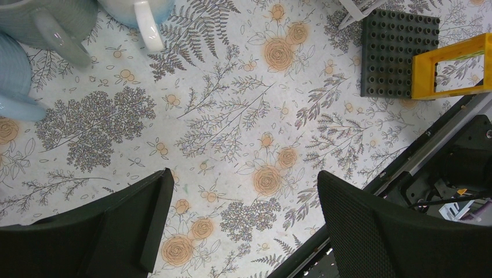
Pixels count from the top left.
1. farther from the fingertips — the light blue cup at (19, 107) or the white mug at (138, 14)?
light blue cup
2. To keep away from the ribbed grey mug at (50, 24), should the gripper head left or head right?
right
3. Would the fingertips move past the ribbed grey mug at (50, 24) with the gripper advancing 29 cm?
yes
